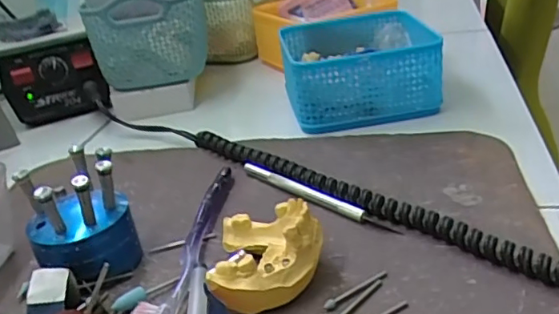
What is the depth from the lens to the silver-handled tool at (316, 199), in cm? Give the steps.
Edge pixels: (244, 167), (403, 233)
Actual span across the view ≈ 11.7 cm
Apparent span = sqrt((403 - 244)^2 + (233 - 167)^2) = 172 px
Focal length ≈ 570 px
Distance from the camera = focal length * actual span / apparent span = 570 * 11.7 / 172 = 38.8 cm
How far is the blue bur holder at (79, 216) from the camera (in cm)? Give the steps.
Edge pixels: (74, 145), (113, 276)
Actual span across the view ≈ 7.9 cm
Apparent span = sqrt((113 - 74)^2 + (276 - 145)^2) = 137 px
Distance from the camera = focal length * actual span / apparent span = 570 * 7.9 / 137 = 32.9 cm
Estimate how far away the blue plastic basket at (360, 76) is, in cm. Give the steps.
Edge pixels: (284, 83), (442, 59)
Actual span across the view ≈ 15.0 cm
Apparent span = sqrt((442 - 284)^2 + (83 - 59)^2) = 160 px
Distance from the camera = focal length * actual span / apparent span = 570 * 15.0 / 160 = 53.4 cm
